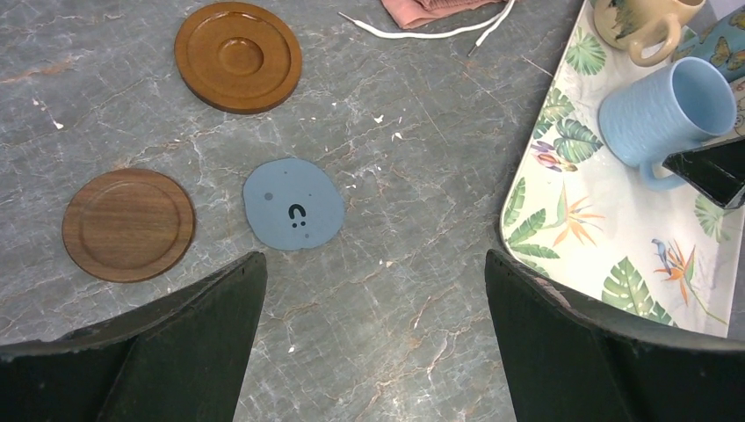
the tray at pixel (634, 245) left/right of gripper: Right.
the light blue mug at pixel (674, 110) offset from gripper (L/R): 0.32 metres to the right.
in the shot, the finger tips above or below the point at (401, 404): Above.
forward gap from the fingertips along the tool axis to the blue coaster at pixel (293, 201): 0.14 metres.
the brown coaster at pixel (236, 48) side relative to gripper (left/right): Left.
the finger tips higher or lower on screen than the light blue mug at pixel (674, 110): Lower.
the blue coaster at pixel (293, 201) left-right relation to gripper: Left.
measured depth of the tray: 0.43 metres.
